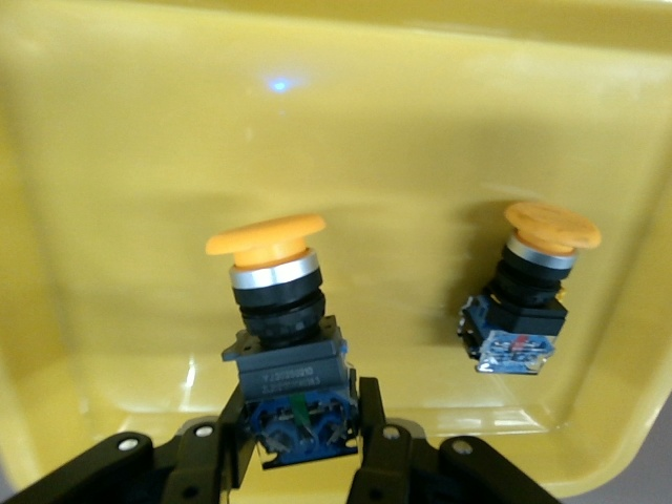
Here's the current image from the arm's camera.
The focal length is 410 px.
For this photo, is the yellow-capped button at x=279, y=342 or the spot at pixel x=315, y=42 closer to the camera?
yellow-capped button at x=279, y=342

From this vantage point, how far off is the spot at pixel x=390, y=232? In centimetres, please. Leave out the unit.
19.1

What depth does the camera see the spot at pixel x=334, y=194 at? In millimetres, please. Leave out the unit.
181

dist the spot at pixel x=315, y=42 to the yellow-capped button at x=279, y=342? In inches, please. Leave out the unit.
4.4

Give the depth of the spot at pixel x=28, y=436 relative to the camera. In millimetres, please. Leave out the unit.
189

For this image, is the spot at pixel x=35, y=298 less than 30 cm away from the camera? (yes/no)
yes

